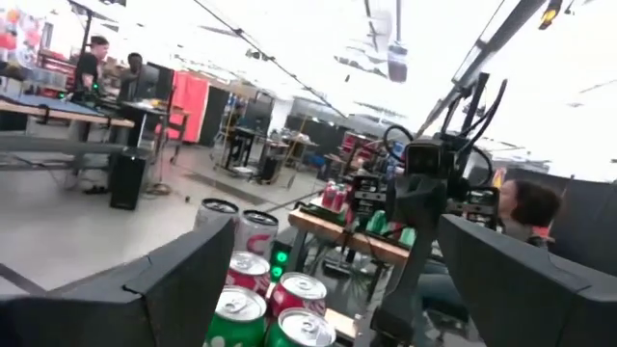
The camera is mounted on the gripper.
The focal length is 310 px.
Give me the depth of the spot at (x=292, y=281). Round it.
Somewhere near 0.4 metres.
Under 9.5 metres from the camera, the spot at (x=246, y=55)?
Yes
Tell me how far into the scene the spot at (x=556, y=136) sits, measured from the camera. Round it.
Roughly 4.5 metres.
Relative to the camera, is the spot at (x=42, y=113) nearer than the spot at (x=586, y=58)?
Yes
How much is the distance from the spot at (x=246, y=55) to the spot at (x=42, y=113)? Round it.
Around 3.2 metres, point to point.
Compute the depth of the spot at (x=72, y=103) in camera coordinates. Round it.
About 3.2 metres from the camera.
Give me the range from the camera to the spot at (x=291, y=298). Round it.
Somewhere near 0.3 metres.
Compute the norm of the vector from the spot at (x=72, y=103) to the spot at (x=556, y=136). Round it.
Best guess: 6.1 metres.
